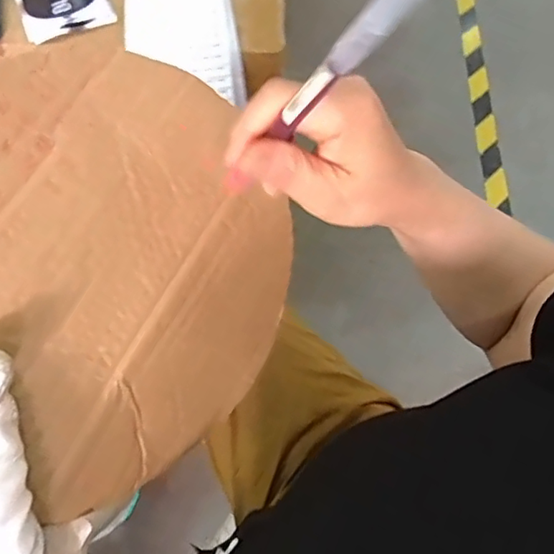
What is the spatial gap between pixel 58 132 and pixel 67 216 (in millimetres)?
44

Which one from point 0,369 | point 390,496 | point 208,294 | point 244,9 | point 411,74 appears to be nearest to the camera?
point 0,369

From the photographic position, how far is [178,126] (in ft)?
1.050

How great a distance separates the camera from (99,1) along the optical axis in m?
0.562

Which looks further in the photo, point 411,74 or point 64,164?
point 411,74

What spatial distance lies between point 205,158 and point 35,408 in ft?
0.529

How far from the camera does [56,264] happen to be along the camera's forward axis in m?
0.273

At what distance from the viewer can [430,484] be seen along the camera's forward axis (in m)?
0.260

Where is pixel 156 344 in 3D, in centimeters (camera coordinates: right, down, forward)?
(-6.6, 3.5, 31.0)

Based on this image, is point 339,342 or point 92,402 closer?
point 92,402

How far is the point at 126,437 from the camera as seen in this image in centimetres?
30.9

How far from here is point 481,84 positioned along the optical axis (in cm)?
134.7

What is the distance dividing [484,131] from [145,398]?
1.165 metres

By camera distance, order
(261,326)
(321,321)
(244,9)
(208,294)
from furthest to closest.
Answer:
(321,321) > (244,9) > (261,326) > (208,294)

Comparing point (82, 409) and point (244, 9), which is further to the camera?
point (244, 9)

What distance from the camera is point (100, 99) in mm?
293

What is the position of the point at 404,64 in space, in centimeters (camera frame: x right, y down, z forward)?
(29.4, -49.3, 126.2)

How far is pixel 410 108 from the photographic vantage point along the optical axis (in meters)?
1.236

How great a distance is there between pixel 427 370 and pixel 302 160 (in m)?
0.821

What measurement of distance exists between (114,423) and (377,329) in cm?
75.2

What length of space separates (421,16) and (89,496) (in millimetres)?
1389

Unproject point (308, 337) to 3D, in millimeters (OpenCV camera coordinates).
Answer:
(31, 58, 582)

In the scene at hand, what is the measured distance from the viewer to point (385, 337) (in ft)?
3.308
